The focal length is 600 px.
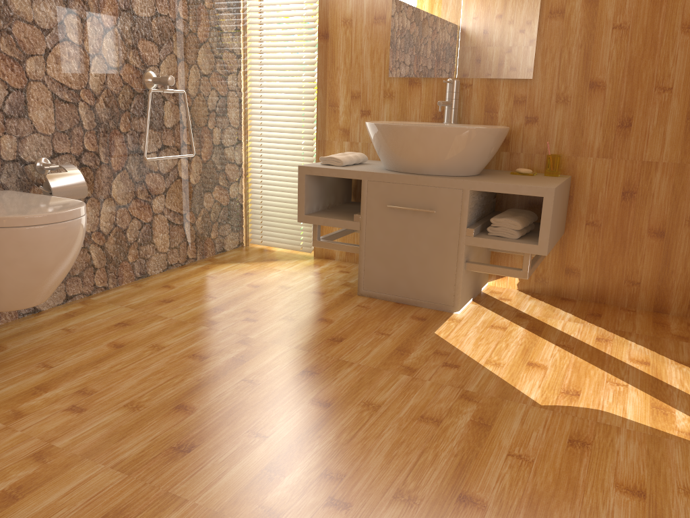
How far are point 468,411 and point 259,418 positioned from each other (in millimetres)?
605

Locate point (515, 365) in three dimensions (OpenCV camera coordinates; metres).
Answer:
(0.59, 0.37, 2.06)

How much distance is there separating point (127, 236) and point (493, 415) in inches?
72.1

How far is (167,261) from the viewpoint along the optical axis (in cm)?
299

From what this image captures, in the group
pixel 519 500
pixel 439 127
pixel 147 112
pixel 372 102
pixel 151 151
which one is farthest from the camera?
pixel 372 102

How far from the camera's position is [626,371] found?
2.05m

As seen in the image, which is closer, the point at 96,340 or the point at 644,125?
the point at 96,340

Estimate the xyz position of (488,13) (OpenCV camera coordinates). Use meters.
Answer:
(0.65, -1.11, 2.70)

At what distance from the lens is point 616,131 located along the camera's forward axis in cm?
257

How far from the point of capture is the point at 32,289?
6.19 ft

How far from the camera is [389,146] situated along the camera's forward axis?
2552 mm

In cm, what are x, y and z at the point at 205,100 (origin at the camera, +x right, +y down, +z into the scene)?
(-72, -82, 307)

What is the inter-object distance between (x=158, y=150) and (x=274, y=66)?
2.85ft

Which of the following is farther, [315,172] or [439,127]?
[315,172]

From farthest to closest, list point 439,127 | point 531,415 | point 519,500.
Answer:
point 439,127, point 531,415, point 519,500

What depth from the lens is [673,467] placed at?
1.50 meters

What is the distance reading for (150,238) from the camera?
2867 mm

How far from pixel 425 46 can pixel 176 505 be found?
7.63 feet

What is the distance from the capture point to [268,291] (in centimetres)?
278

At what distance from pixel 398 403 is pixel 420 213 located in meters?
0.99

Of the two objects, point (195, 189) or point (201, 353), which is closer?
point (201, 353)

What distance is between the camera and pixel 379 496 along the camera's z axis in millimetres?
1355

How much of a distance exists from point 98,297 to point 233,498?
1.58 metres
